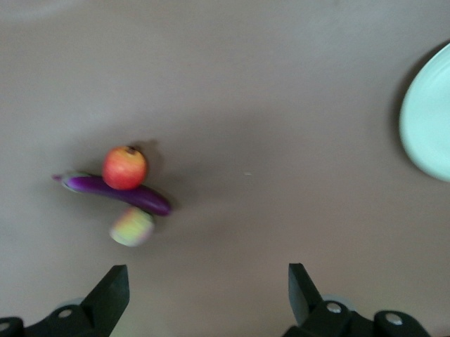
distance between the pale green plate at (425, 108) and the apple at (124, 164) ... 49.8 cm.
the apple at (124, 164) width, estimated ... 7.7 cm.
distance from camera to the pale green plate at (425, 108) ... 41.4 cm.
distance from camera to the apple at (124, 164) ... 47.7 cm.
